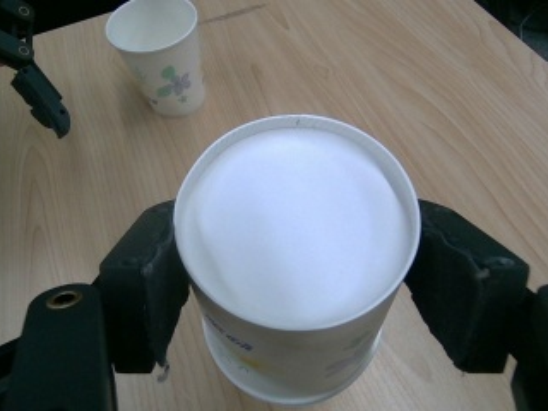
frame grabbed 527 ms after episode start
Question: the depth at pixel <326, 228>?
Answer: 8.5 centimeters

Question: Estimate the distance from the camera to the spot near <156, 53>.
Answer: 27.2 centimeters

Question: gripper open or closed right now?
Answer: It's closed on the thing between its fingers, though the fingers are spread wide around it.

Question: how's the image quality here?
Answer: a bit soft and low-res

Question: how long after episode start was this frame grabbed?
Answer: 527 ms

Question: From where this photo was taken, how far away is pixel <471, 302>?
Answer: 7.1 centimeters

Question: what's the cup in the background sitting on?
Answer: It's sitting on a light wood-grain table.

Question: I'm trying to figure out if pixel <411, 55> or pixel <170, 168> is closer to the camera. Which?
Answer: pixel <170, 168>

